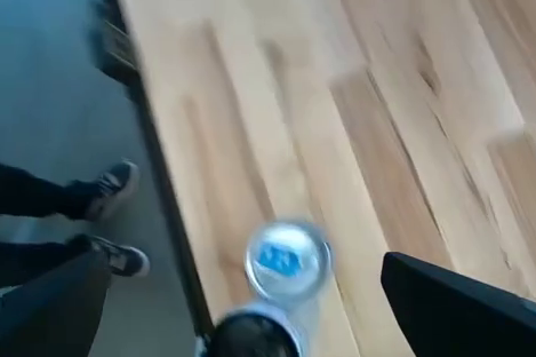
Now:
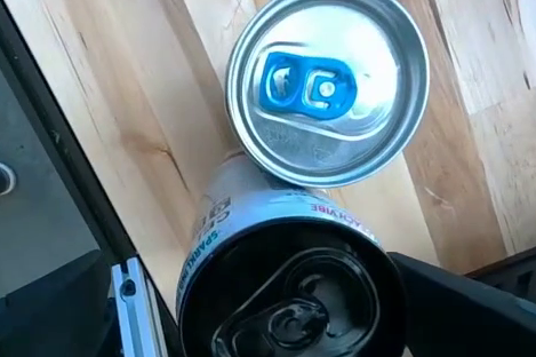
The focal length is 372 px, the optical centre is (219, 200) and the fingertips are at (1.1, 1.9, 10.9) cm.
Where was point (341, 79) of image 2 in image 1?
[292, 258]
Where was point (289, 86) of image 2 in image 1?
[270, 257]
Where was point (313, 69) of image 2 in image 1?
[281, 252]
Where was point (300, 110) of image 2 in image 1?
[274, 268]
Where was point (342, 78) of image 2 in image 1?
[292, 257]
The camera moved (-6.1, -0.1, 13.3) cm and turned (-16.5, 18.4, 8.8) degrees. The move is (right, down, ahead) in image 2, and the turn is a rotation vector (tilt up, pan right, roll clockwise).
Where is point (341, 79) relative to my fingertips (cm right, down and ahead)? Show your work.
Same point in image 1: (292, 258)
Lens distortion: small
Corrected for the turn = (292, 258) rotated by (16.5, -18.4, -8.8) degrees = (171, 147)
Shift in x = 171 − 341 = -170 px
Pixels from centre = 171 − 219 = -48 px
Depth = (focal length × move right − pixels from centre × move ahead) ÷ shift = (372 × (-6.1) − (-48) × 13.3) ÷ (-170) = (-2269.2 − (-638.4)) ÷ (-170) = -1630.8 ÷ (-170) = 9.6 cm
Right of the camera = (x − centre x) × depth ÷ focal length = (341 − 219) × 9.6 ÷ 372 = 3.1 cm
Down from the camera = (y − centre y) × depth ÷ focal length = (79 − 200) × 9.6 ÷ 372 = -3.1 cm
From the fingertips = (right, down, depth) − fingertips = (3.1, -3.1, 9.6) − (1.1, 1.9, 10.9) = (2.0, -5.0, -1.3) cm
Between the fingers? no
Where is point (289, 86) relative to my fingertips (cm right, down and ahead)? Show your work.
Same point in image 1: (270, 257)
Lens distortion: small
Corrected for the turn = (270, 257) rotated by (16.5, -18.4, -8.8) degrees = (149, 149)
Shift in x = 149 − 289 = -140 px
Pixels from centre = 149 − 219 = -70 px
Depth = (focal length × move right − pixels from centre × move ahead) ÷ shift = (372 × (-6.1) − (-70) × 13.3) ÷ (-140) = (-2269.2 − (-931)) ÷ (-140) = -1338.2 ÷ (-140) = 9.6 cm
Right of the camera = (x − centre x) × depth ÷ focal length = (289 − 219) × 9.6 ÷ 372 = 1.8 cm
Down from the camera = (y − centre y) × depth ÷ focal length = (86 − 200) × 9.6 ÷ 372 = -2.9 cm
From the fingertips = (right, down, depth) − fingertips = (1.8, -2.9, 9.6) − (1.1, 1.9, 10.9) = (0.7, -4.8, -1.3) cm
Between the fingers? no
